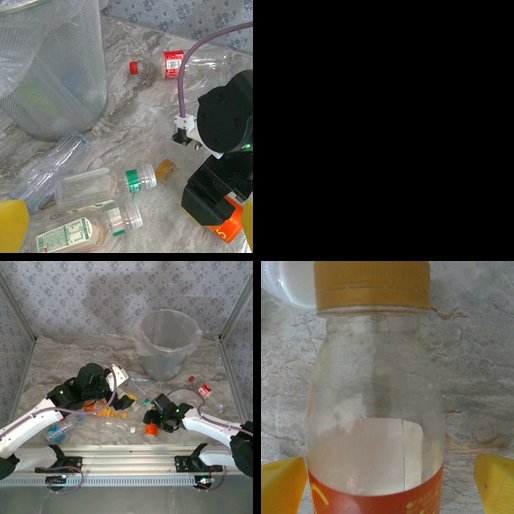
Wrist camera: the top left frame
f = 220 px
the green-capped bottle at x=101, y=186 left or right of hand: left
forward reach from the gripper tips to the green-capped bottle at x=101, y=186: 19.5 cm
